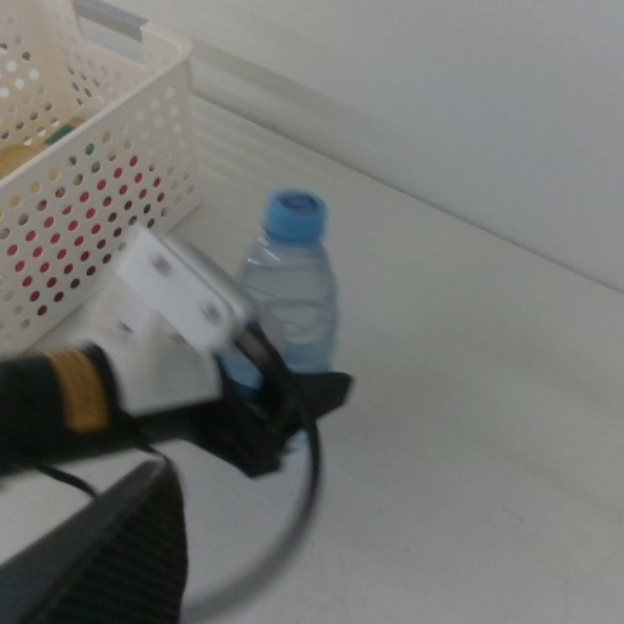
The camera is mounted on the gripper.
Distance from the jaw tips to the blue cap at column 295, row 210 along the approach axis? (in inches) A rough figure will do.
~11 in
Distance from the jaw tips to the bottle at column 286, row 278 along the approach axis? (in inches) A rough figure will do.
~11 in
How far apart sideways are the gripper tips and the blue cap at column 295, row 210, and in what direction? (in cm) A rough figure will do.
5 cm left
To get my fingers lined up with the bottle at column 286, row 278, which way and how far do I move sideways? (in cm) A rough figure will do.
6 cm left
